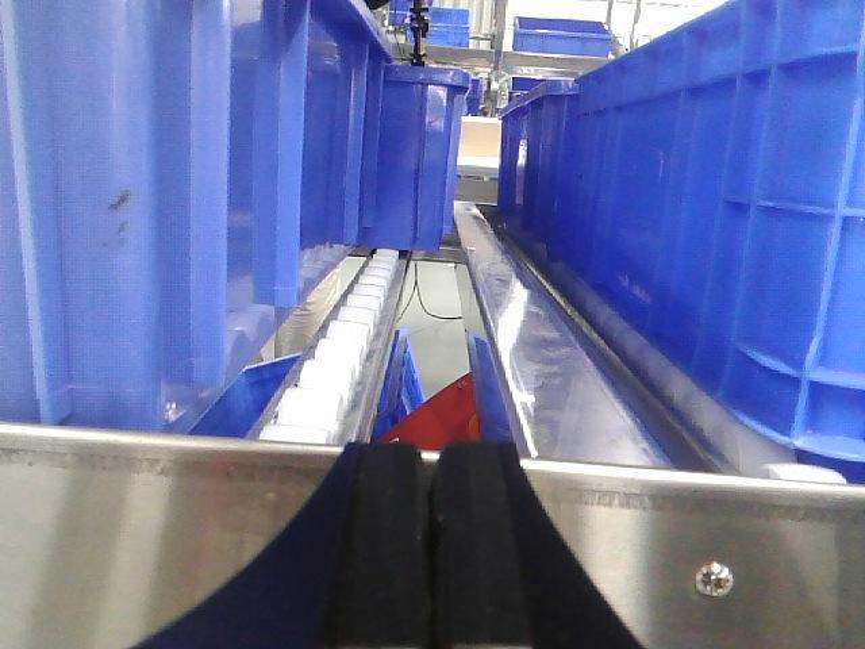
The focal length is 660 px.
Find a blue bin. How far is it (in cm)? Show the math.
Location: (412, 165)
Endpoints: (402, 247), (423, 67)
Span in the image = √((423 − 402)² + (247 − 67)²) = 181 px
Real span ≈ 18.1 cm
Distance from the camera = focal length × real span ÷ span in the image = 660 × 18.1 ÷ 181 = 66.0 cm
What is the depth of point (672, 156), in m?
0.34
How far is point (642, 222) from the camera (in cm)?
38.4
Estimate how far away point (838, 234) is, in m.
0.22
